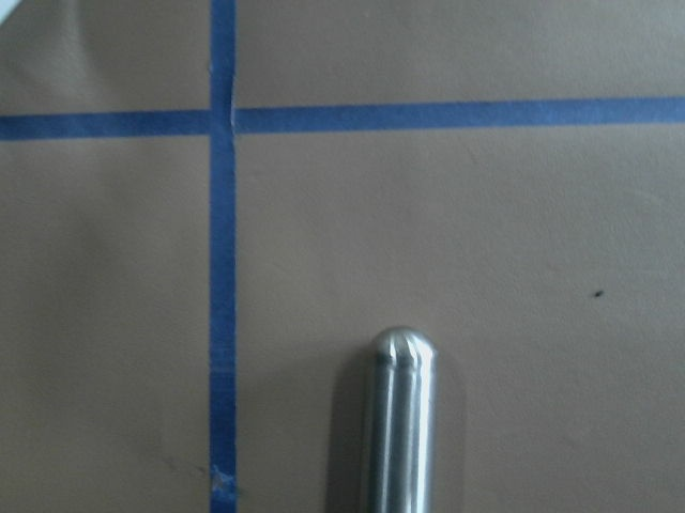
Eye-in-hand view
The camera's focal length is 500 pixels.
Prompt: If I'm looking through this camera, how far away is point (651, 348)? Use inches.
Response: 7.0 inches.

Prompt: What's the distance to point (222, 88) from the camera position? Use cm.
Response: 18.6 centimeters.

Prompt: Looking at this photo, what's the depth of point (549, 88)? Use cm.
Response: 18.2 centimeters.

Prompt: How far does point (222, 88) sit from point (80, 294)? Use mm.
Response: 93 millimeters.

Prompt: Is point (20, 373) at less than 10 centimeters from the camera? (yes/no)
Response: No.

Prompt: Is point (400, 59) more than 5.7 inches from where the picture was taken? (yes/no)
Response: Yes.

